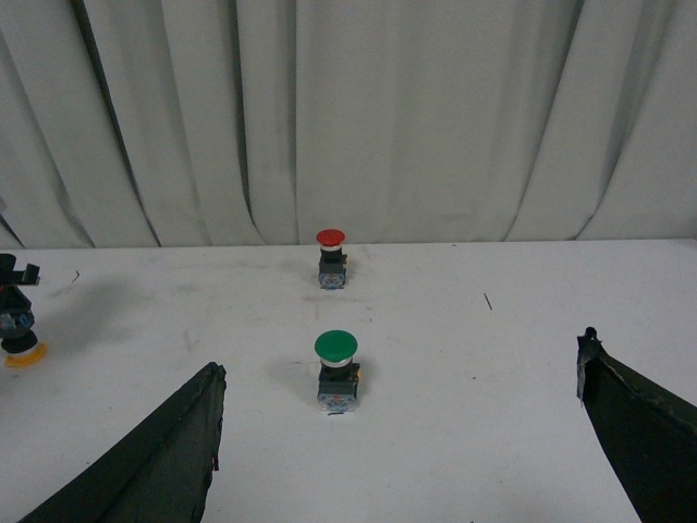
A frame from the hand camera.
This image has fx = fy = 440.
From the end effector fingertips to the green button located at [334, 345] it is 28.7 cm.
